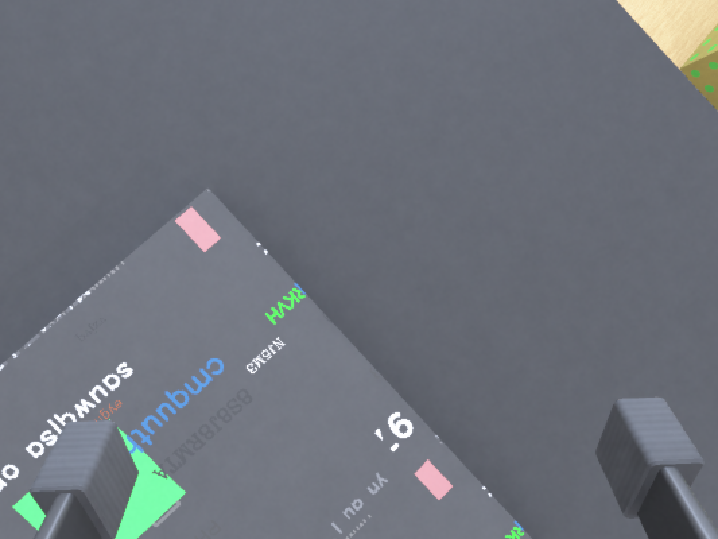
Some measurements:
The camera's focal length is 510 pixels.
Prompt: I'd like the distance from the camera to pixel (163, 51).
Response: About 21.9 centimetres

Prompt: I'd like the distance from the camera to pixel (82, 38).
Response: About 21.4 centimetres

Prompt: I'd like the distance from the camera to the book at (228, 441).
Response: About 21.0 centimetres

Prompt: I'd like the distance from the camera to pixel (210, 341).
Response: About 20.9 centimetres

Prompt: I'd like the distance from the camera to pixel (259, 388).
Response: About 21.2 centimetres

